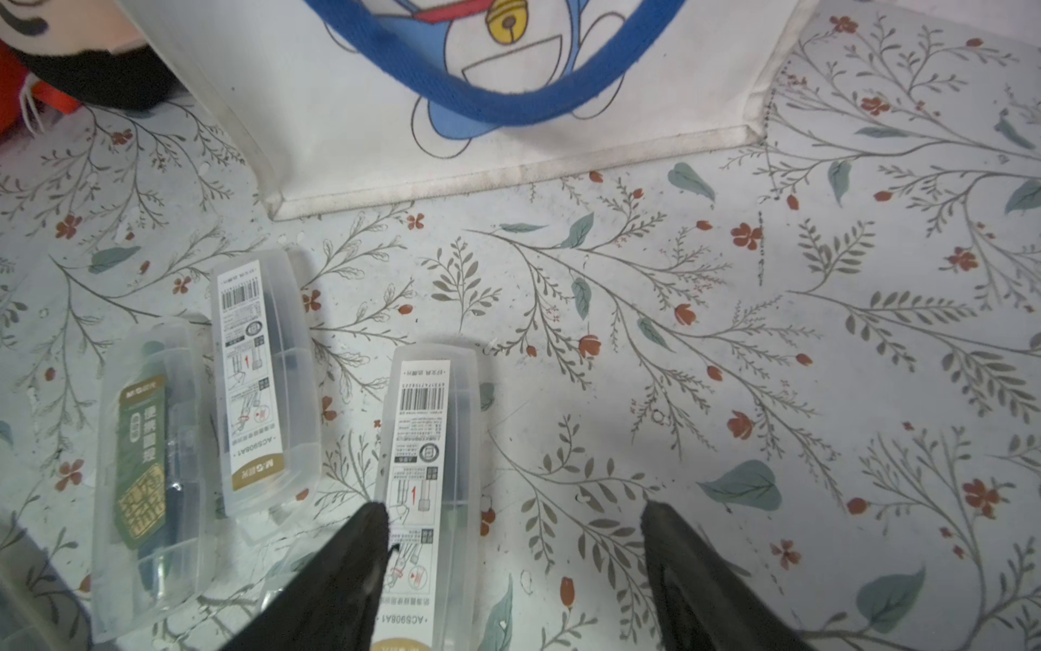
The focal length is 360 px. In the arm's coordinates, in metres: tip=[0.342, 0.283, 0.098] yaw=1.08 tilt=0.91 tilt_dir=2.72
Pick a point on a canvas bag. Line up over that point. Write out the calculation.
Canvas bag: pixel (309, 77)
Where the gripper would land: (533, 518)
Offset right in the picture ≈ -0.099 m
Offset up in the picture ≈ 0.172 m
Picture right, in the arm's axes = (cos(yaw), sin(yaw)) = (cos(1.08), sin(1.08)) = (0.471, 0.882)
Picture up, in the arm's axes = (-sin(yaw), cos(yaw)) = (-0.882, 0.471)
Move = offset right * picture right + offset up * picture up = -0.099 * (0.471, 0.882) + 0.172 * (-0.882, 0.471) = (-0.198, -0.006) m
New position = tip + move = (0.342, 0.283) + (-0.198, -0.006) = (0.144, 0.277) m
Length of the move = sqrt((-0.198)^2 + (-0.006)^2) = 0.198 m
Lined up before the move (within 0.02 m)? 0.198 >= 0.02, so no
